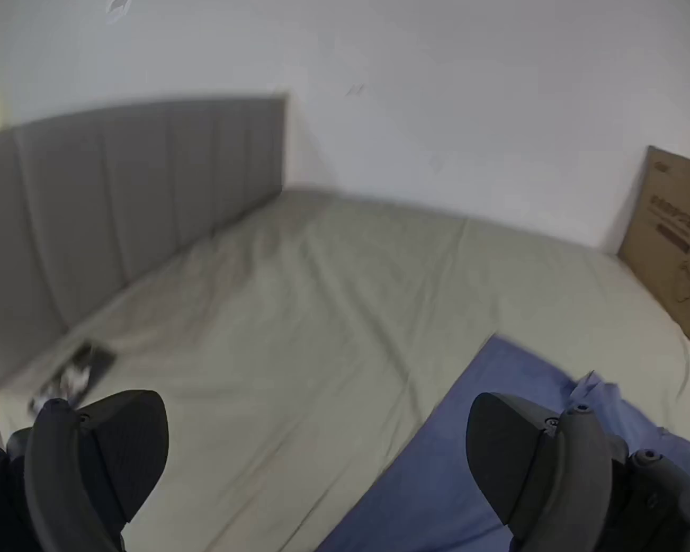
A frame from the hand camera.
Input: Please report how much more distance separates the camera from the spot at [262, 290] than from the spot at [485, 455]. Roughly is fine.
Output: I'd say 48 centimetres.
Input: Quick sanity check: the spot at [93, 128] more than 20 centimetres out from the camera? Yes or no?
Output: Yes
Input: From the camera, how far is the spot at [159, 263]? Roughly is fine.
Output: Looks like 58 centimetres.
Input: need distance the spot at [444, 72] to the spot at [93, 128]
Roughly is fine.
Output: I'd say 104 centimetres.
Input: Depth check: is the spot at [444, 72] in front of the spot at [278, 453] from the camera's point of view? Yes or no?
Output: No
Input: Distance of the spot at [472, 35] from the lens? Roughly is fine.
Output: It's 76 centimetres away.
